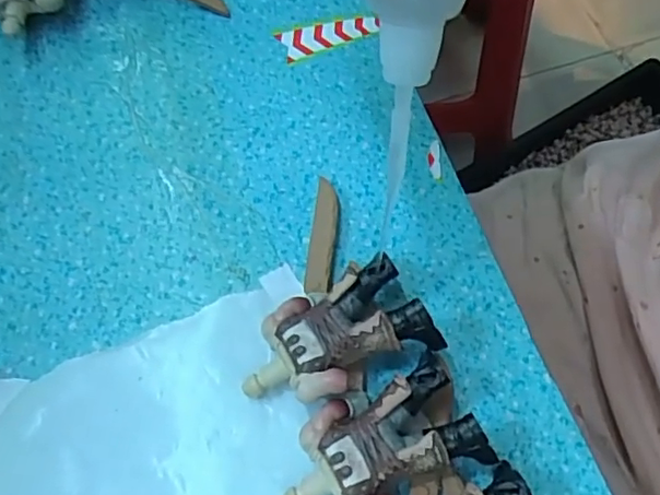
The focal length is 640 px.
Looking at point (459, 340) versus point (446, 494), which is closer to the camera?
point (446, 494)

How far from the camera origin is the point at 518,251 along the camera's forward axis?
1.215 ft

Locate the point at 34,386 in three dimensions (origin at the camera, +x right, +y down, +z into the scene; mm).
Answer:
(-93, 44, 208)

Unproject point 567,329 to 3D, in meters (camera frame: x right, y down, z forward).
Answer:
(0.134, 0.046, 0.350)

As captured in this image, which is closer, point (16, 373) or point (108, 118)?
point (16, 373)

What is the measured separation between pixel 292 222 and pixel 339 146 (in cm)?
3.5

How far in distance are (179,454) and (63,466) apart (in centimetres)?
3.4

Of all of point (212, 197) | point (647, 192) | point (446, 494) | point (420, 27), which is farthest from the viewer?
point (647, 192)

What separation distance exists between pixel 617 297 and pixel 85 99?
0.924ft

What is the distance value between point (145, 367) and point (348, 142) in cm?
10.9

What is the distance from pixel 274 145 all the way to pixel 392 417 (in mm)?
115

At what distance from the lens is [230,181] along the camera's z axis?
0.240m

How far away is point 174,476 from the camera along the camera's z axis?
0.193m

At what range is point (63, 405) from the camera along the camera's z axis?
0.204m

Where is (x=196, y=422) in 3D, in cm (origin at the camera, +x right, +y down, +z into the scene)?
(-4.1, 5.4, 20.0)

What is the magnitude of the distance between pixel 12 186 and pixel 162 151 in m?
0.054

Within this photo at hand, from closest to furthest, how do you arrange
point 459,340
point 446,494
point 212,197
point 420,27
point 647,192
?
point 420,27 < point 446,494 < point 459,340 < point 212,197 < point 647,192

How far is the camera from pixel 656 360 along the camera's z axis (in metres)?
0.300

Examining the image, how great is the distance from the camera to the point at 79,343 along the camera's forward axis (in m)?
0.214

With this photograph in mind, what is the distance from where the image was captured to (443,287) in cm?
21.9

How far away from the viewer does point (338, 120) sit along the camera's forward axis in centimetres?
24.7

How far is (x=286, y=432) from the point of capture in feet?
0.649

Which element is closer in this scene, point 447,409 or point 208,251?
point 447,409
